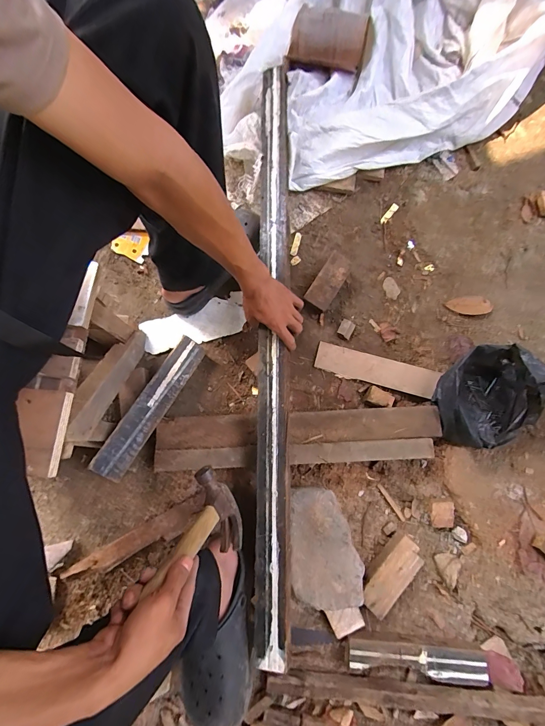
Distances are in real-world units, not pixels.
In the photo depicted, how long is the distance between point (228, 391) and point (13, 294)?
17.73 inches

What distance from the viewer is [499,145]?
0.827 m

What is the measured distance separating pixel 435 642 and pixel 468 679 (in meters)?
0.068

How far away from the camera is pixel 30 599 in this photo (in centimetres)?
34.2

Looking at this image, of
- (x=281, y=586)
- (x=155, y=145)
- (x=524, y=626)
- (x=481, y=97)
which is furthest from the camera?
(x=481, y=97)

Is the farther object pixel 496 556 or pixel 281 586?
pixel 496 556

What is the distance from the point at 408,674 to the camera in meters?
0.596

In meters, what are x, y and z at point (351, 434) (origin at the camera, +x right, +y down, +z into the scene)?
(0.157, 0.142, 0.655)

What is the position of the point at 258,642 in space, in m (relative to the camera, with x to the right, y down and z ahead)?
(-0.022, 0.451, 0.532)

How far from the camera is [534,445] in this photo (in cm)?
68.6

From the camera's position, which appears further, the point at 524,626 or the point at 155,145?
the point at 524,626

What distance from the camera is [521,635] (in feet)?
2.051

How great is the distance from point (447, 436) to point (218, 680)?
583mm

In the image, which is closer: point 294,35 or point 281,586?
point 281,586

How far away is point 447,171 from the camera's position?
31.78 inches

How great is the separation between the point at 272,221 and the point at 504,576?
827mm

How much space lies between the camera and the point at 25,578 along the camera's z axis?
1.132ft

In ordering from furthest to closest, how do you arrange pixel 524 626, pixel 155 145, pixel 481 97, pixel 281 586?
1. pixel 481 97
2. pixel 524 626
3. pixel 281 586
4. pixel 155 145

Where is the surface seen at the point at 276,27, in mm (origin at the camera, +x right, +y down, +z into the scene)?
(10, -785, 772)

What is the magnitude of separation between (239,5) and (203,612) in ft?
4.369

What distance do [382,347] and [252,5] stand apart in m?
0.925

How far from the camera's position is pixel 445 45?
813 mm

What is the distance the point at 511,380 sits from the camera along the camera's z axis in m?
0.658
